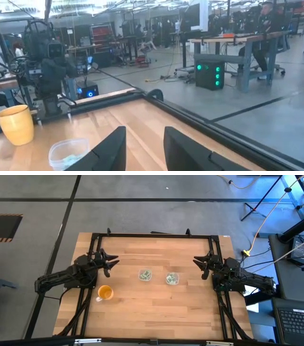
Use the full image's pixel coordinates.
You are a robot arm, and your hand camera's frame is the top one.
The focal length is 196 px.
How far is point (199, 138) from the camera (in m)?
0.48
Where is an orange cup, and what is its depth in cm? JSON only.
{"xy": [16, 125], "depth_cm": 54.4}
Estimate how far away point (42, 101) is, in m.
0.72
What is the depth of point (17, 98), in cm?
191.7
